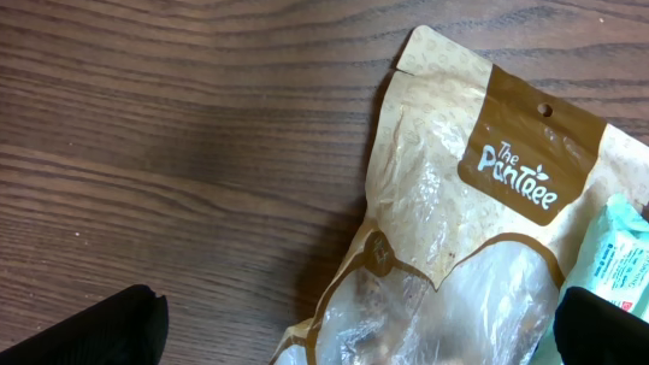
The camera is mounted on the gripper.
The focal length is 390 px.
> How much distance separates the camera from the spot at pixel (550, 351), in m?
About 0.194 metres.
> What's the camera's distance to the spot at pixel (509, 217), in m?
Somewhere near 0.184 metres.
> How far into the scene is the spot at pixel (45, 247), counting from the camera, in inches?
Around 9.0 inches.
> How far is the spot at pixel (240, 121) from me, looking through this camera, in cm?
That's 20.6 centimetres.
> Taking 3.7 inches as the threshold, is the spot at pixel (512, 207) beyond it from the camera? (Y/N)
Y
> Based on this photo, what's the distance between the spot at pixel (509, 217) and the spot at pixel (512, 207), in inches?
It comes to 0.2 inches.
